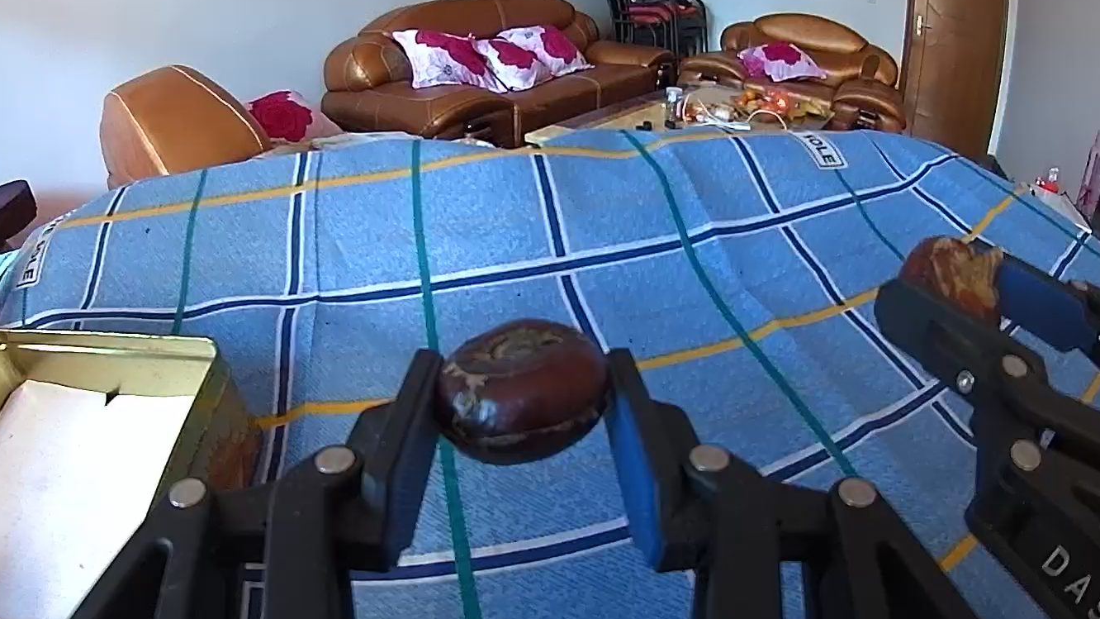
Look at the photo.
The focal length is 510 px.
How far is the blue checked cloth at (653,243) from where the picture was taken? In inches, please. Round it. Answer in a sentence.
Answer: Seen from the camera, the blue checked cloth at (653,243) lies at a depth of 12 in.
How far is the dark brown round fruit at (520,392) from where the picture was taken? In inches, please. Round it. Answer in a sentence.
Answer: Seen from the camera, the dark brown round fruit at (520,392) lies at a depth of 4 in.
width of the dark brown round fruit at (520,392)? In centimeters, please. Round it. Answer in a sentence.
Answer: The dark brown round fruit at (520,392) is approximately 4 cm in width.
